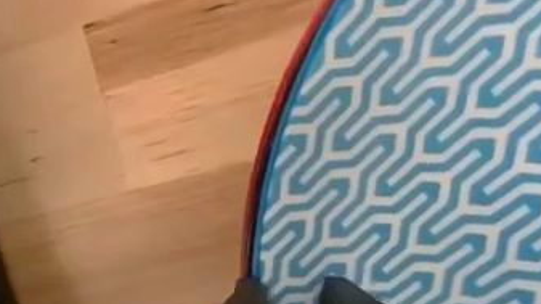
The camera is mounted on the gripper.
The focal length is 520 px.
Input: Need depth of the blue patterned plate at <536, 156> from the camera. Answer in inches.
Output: approx. 4.4 inches
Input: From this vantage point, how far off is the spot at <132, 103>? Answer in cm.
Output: approx. 13.5 centimeters
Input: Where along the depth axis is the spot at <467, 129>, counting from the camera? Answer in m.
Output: approx. 0.114 meters
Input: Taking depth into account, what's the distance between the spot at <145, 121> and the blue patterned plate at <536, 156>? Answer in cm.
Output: approx. 9.2 centimeters
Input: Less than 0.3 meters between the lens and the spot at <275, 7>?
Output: yes
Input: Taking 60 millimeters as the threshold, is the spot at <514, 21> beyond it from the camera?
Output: yes
